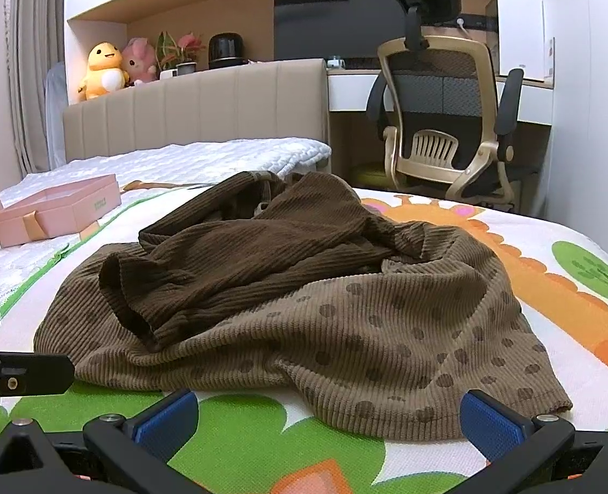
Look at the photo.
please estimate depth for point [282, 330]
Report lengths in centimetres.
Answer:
Depth: 22.4 cm.
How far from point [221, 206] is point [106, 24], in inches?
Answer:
Around 94.9 in, point to point.
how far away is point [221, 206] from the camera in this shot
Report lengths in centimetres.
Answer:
Looks like 44.0 cm.
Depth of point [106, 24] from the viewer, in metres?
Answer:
Its depth is about 2.041 m.
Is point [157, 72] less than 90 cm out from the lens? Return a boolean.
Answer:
False
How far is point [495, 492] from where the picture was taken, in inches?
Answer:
2.1 in from the camera.
